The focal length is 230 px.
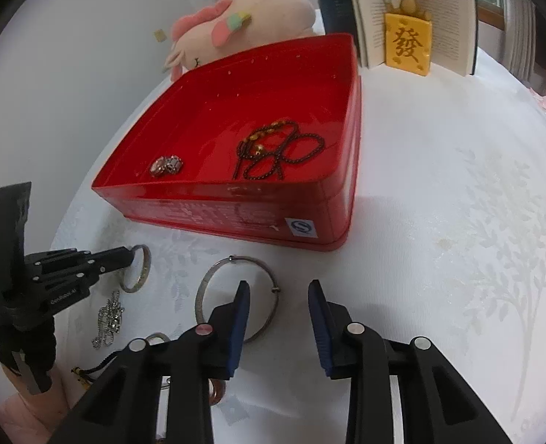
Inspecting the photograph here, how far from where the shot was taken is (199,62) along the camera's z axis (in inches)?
12.92

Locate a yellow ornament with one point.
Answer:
(408, 44)

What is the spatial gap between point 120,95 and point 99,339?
1026mm

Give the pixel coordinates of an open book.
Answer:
(456, 22)

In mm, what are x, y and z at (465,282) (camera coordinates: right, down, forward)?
(117, 36, 97)

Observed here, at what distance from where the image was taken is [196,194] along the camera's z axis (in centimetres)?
12.1

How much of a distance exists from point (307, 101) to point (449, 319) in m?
0.251

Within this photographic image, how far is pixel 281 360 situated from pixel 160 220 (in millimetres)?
153

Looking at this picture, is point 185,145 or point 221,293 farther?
point 185,145

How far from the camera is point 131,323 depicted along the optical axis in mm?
162

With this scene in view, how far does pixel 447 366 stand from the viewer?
46mm

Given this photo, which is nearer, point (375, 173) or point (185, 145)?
point (375, 173)

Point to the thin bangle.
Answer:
(205, 291)

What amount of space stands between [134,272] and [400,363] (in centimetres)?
22.4

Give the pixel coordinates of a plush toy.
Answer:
(242, 22)

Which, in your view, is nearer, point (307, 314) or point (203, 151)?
point (307, 314)

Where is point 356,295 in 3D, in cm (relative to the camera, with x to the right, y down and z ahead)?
(4.8, 4.3, 12.0)

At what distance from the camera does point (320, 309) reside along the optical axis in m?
0.089

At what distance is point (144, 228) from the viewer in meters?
0.216

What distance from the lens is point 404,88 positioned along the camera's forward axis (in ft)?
0.667

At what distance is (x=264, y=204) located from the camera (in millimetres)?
110
